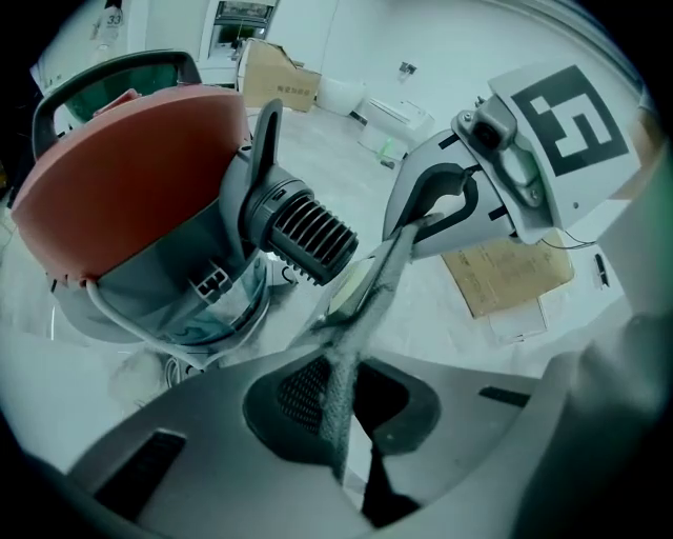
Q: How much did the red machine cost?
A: Can't tell from the photo
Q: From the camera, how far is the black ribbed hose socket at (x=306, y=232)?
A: 0.105 metres.
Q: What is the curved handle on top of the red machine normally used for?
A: It is normally used to lift and carry the machine.
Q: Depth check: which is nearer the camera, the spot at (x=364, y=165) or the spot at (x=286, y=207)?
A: The spot at (x=286, y=207).
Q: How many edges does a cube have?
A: A cube has twelve edges.
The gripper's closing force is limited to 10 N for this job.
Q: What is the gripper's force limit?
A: 10 N
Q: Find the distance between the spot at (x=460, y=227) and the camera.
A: 0.094 metres.
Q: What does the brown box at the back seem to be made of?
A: Cardboard
